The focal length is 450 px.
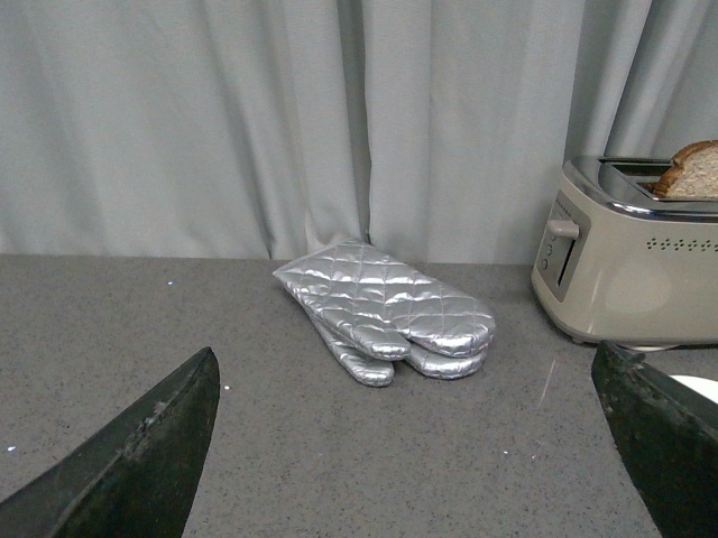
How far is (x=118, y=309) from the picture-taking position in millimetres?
571

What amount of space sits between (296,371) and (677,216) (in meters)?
0.412

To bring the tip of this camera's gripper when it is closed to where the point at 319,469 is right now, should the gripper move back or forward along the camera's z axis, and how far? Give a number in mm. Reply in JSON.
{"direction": "forward", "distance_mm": 288}

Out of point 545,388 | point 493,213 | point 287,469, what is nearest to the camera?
point 287,469

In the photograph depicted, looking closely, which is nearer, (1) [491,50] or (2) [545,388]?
(2) [545,388]

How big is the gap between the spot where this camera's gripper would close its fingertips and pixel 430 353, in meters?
0.398

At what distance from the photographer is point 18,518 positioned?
0.057m

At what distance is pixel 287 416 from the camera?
1.440ft

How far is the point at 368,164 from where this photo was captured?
0.615 meters

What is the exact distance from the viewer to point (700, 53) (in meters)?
0.564

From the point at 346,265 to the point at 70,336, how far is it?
1.135ft

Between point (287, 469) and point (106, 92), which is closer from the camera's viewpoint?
point (287, 469)

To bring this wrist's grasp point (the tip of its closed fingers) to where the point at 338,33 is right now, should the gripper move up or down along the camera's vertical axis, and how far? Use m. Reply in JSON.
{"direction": "up", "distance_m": 0.300}

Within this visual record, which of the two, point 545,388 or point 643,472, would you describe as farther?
point 545,388

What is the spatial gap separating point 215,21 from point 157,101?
125 millimetres

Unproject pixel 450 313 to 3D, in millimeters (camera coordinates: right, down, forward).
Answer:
(105, 43, 512)

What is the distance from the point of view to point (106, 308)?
0.573m

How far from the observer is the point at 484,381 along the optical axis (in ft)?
1.591

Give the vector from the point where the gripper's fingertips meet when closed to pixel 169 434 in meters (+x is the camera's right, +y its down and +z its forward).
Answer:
(-0.043, 0.009, -0.026)

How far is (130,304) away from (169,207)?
0.151m

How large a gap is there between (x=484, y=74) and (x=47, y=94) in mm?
548

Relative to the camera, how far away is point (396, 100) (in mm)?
545

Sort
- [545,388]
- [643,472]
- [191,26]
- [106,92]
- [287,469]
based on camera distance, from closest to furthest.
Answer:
1. [643,472]
2. [287,469]
3. [545,388]
4. [191,26]
5. [106,92]

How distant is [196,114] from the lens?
0.571m

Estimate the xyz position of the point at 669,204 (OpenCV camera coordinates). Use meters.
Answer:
(0.305, -0.070, 0.435)

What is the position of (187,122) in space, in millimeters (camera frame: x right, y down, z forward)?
(-221, -198, 577)

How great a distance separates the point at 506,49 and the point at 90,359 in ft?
1.962
